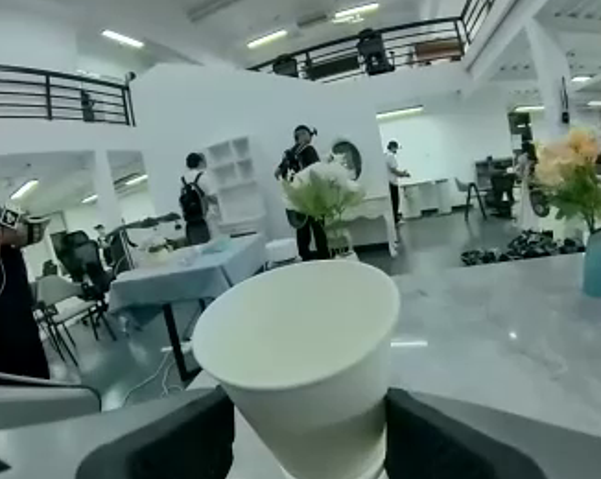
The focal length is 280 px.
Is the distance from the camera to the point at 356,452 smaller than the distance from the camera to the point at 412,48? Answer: yes
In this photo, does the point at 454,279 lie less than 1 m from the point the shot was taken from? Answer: yes
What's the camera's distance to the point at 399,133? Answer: about 4.90 m
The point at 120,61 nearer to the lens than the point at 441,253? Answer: no
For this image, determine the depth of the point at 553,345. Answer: about 0.28 m
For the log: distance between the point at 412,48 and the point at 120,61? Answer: about 5.29 m
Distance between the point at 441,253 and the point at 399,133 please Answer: about 2.89 m
